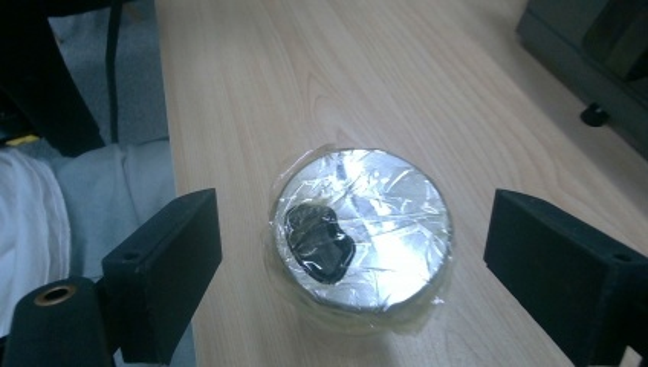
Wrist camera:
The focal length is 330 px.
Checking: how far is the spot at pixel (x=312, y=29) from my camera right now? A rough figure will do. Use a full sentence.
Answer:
The photo places the spot at pixel (x=312, y=29) at a depth of 39 cm.
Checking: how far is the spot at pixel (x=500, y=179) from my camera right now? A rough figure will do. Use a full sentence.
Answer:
The photo places the spot at pixel (x=500, y=179) at a depth of 26 cm.
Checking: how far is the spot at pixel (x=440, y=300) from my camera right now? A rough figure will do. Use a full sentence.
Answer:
The photo places the spot at pixel (x=440, y=300) at a depth of 21 cm.
